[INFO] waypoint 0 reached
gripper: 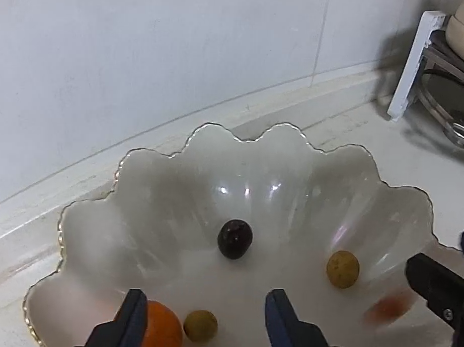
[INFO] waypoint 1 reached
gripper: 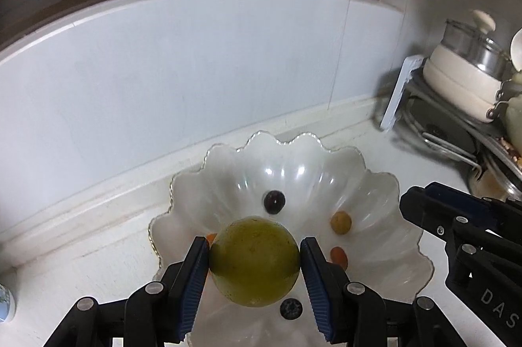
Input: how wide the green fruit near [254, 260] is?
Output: 4.3 centimeters
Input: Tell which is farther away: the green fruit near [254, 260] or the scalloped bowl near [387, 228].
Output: the scalloped bowl
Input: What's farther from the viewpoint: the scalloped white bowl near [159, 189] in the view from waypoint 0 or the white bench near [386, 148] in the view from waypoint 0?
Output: the white bench
